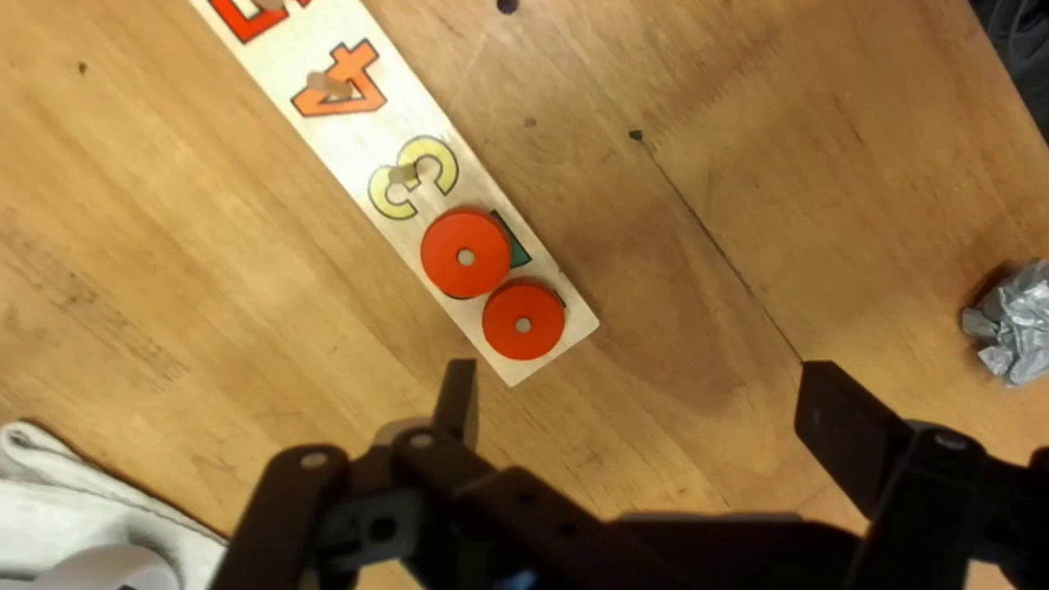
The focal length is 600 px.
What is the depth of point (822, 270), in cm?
28.4
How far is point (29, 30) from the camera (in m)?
0.244
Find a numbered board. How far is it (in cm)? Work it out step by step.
Pixel: (365, 115)
Edge pixels: (352, 197), (448, 119)
Span in pixels = sqrt((448 - 352)**2 + (197 - 119)**2) = 124 px
True span ~ 5.4 cm
Distance from the camera = focal length * true span / span in pixels = 600 * 5.4 / 124 = 26.1 cm
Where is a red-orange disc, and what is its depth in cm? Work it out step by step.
Pixel: (522, 320)
Edge pixels: (482, 321), (565, 321)
Span in pixels = 565 - 482 = 83 px
True span ~ 3.6 cm
Distance from the camera = focal length * true span / span in pixels = 600 * 3.6 / 83 = 26.0 cm
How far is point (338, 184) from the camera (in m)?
0.266
